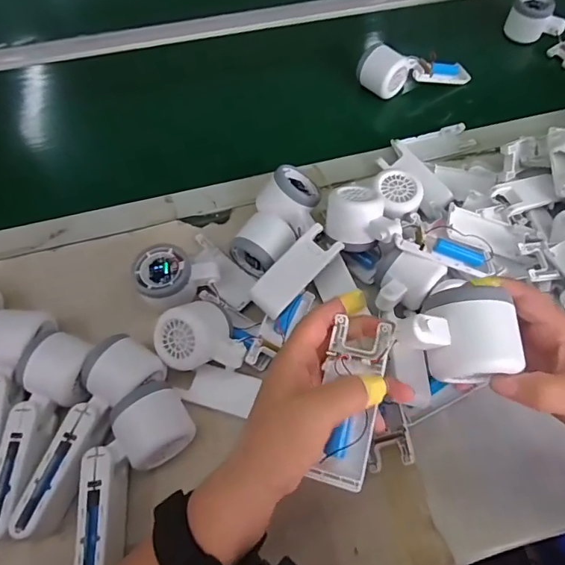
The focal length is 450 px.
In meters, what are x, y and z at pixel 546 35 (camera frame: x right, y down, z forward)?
(0.404, -0.378, 0.655)

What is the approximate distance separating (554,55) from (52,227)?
0.743m

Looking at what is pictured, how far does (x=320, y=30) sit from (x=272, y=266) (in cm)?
37.9

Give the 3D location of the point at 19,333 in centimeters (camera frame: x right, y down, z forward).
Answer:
(-24.4, 4.6, 42.8)

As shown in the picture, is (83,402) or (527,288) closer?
(527,288)

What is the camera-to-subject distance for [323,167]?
561mm

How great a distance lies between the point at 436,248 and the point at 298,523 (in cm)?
28.0

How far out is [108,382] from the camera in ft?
1.312

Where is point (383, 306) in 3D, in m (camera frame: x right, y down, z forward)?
(0.099, 0.022, 0.433)

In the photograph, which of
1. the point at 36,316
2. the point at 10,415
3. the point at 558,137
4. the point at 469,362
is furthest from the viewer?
the point at 558,137

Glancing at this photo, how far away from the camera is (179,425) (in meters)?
0.393

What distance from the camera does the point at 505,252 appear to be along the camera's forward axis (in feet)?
1.495

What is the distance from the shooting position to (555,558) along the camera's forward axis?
0.557 meters

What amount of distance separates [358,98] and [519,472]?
51.1 cm

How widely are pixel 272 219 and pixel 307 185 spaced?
6.1 cm

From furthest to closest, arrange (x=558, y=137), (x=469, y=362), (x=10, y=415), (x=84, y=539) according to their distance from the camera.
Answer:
(x=558, y=137), (x=10, y=415), (x=84, y=539), (x=469, y=362)

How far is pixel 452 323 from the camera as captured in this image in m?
0.281

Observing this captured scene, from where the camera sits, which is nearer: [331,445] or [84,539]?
[331,445]

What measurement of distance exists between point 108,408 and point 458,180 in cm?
43.9

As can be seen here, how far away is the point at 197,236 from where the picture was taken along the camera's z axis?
0.510 meters

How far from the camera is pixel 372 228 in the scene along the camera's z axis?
445 mm

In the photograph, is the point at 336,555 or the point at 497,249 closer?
the point at 336,555

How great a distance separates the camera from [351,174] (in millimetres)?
548
